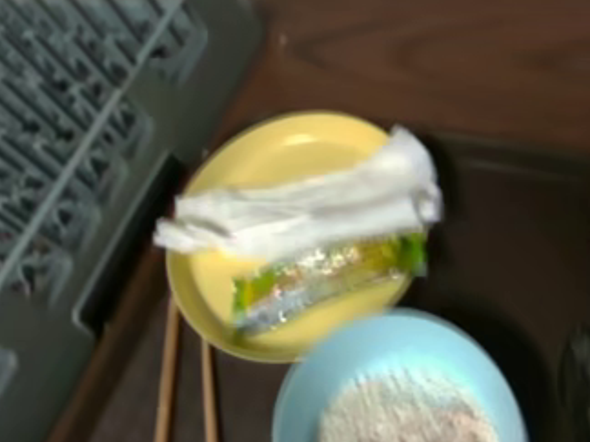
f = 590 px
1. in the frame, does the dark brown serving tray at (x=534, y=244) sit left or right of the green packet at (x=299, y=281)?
right
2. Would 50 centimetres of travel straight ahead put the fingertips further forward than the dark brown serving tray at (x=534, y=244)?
yes
